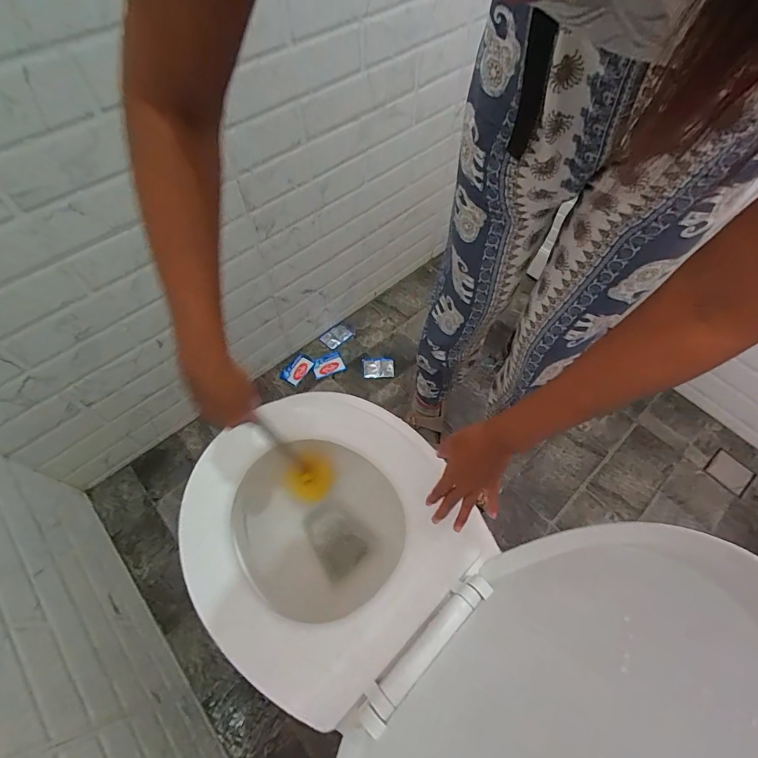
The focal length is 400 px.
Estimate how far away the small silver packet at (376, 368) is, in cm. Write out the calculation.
Edges: (362, 368), (394, 368)
Real size ≈ 9.3 cm
Apparent size = 394 - 362 = 32 px
Distance = focal length · real size / apparent size = 400 · 9.3 / 32 = 116.3 cm
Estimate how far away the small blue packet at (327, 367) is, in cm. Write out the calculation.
Edges: (312, 371), (343, 360)
Real size ≈ 9.4 cm
Apparent size = √((343 - 312)² + (371 - 360)²) = 33 px
Distance = focal length · real size / apparent size = 400 · 9.4 / 33 = 113.9 cm
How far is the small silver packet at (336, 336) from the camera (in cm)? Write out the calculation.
Edges: (324, 345), (349, 327)
Real size ≈ 9.2 cm
Apparent size = √((349 - 324)² + (345 - 327)²) = 31 px
Distance = focal length · real size / apparent size = 400 · 9.2 / 31 = 118.7 cm
